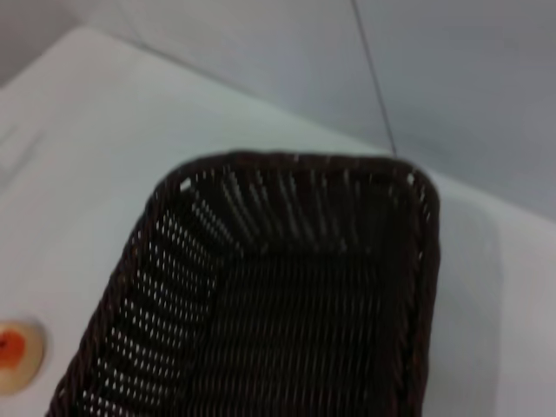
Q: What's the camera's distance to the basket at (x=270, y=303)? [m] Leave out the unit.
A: 0.404
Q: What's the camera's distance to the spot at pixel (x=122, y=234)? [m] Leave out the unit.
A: 0.509
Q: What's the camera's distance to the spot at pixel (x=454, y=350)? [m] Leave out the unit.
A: 0.348
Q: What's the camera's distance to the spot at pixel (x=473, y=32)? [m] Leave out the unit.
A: 0.289
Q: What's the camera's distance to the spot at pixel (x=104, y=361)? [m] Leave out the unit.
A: 0.345
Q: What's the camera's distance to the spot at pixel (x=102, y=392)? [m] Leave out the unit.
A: 0.343
